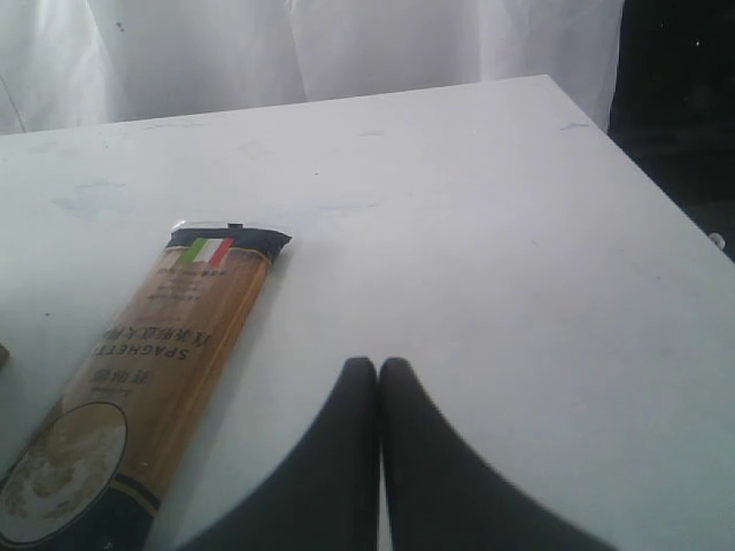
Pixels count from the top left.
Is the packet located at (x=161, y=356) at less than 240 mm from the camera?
no
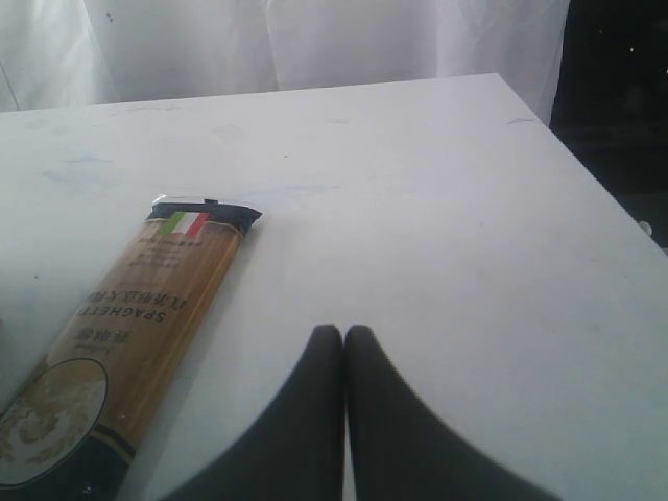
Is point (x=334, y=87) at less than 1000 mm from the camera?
yes
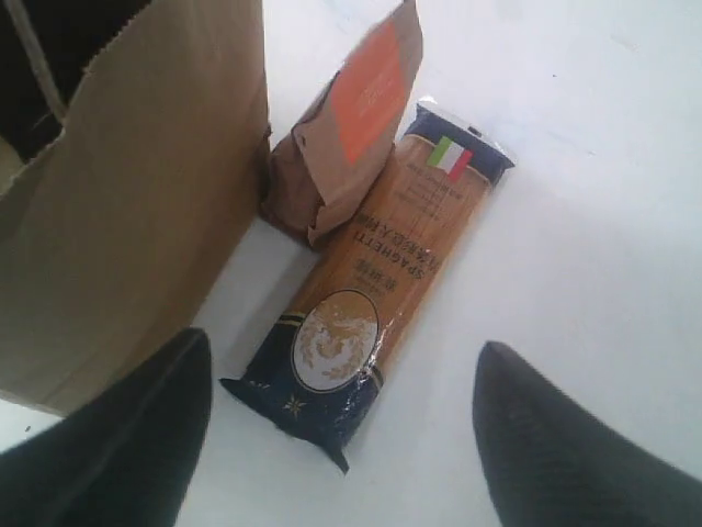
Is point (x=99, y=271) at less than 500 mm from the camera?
yes
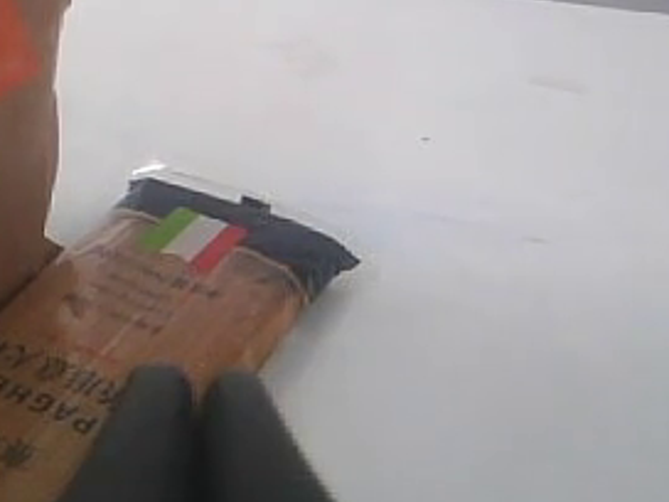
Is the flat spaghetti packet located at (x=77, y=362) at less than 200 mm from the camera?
no
